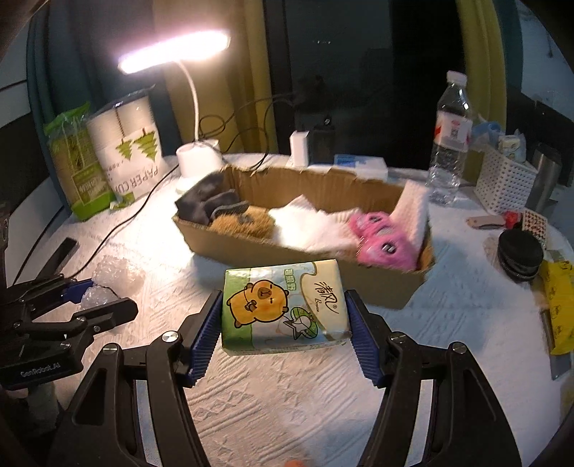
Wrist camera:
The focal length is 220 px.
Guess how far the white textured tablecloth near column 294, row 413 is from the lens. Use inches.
5 in
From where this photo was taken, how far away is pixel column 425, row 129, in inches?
25 in
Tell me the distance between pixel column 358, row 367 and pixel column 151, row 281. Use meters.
0.25 m
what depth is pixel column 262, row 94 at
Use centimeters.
50 cm
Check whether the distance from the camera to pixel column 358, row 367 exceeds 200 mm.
no
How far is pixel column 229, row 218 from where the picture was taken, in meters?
0.23 m
